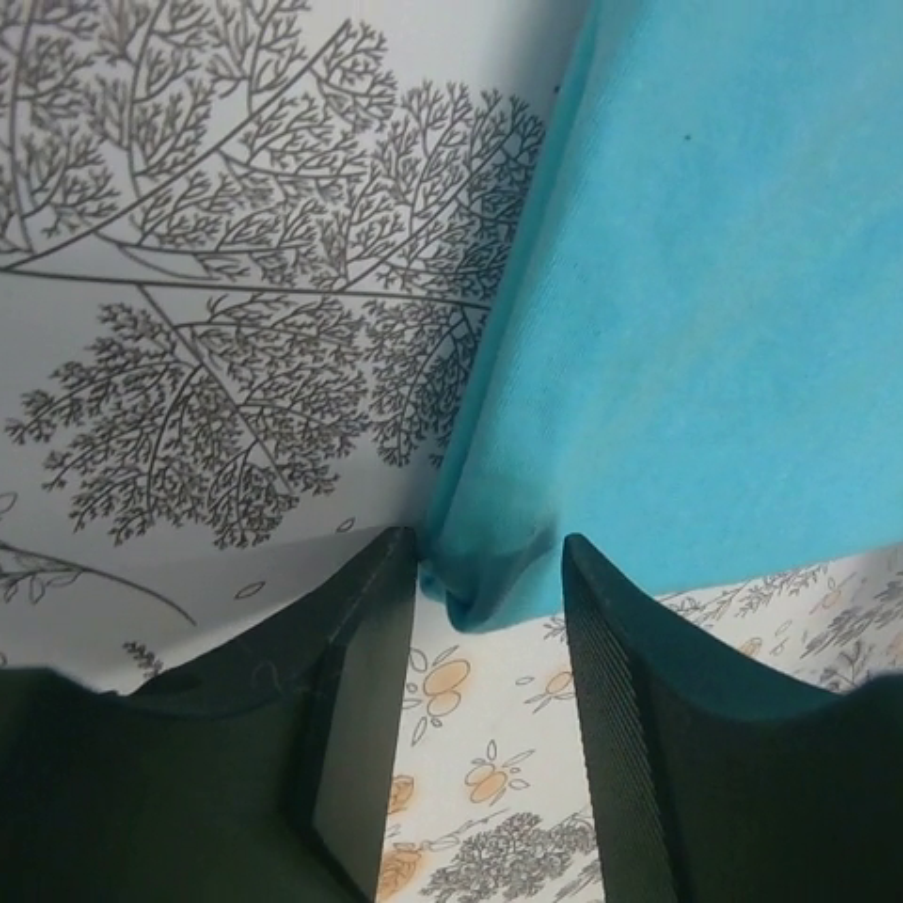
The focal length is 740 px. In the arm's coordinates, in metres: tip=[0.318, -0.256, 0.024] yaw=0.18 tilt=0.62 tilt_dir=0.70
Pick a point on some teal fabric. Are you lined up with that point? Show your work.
Teal fabric: at (807, 277)
Going straight down, the gripper lands at: (482, 547)
Offset right in the image ≈ 0.081 m
Offset up in the image ≈ 0.042 m
Image right, in the arm's axes = (cos(yaw), sin(yaw)) = (cos(0.18), sin(0.18)) = (0.984, 0.179)
Image up, in the arm's axes = (-sin(yaw), cos(yaw)) = (-0.179, 0.984)
Move = offset right × image right + offset up × image up = 0.081 × (0.984, 0.179) + 0.042 × (-0.179, 0.984) = (0.072, 0.056) m
Target = tip + move = (0.318, -0.256) + (0.072, 0.056) = (0.390, -0.200) m
Length of the move = √(0.072² + 0.056²) = 0.091 m
Lined up (within 0.02 m)? 0.091 ≥ 0.02, so no
